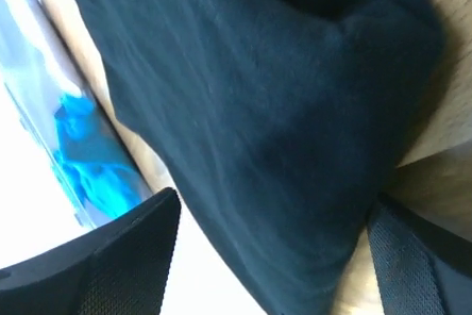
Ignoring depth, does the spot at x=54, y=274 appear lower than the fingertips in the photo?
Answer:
yes
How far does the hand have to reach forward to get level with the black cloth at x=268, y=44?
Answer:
about 1.3 centimetres
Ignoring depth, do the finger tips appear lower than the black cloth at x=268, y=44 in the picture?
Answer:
yes
